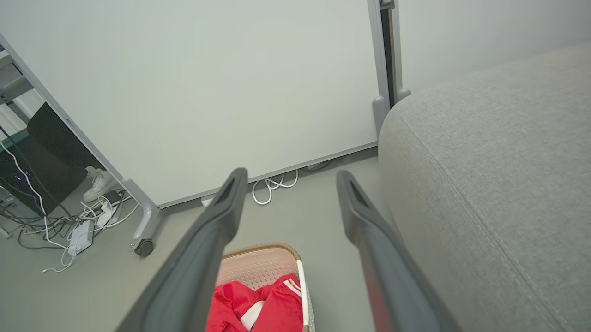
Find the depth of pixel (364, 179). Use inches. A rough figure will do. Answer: About 31 inches
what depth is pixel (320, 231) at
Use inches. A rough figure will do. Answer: About 26 inches
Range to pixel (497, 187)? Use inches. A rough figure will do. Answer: About 9 inches
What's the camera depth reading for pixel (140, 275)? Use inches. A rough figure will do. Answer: About 30 inches
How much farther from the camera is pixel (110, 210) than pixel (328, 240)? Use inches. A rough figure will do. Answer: About 19 inches
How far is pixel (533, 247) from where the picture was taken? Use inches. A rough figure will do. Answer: About 7 inches
